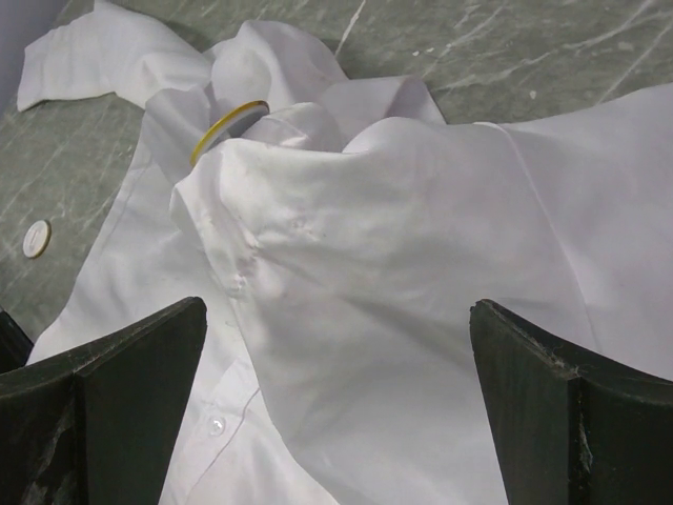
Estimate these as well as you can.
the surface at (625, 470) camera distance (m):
0.063
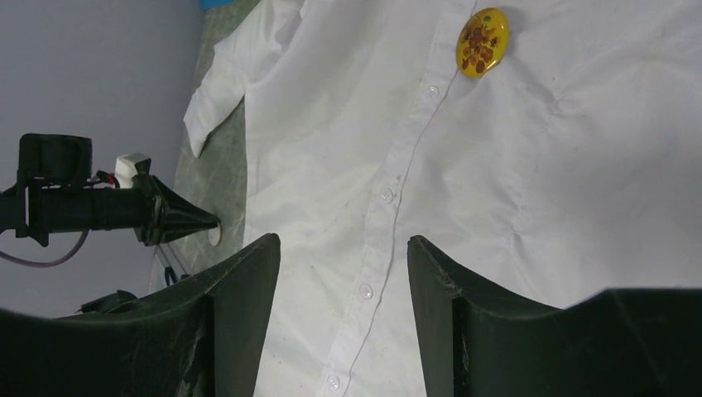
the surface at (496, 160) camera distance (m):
0.235
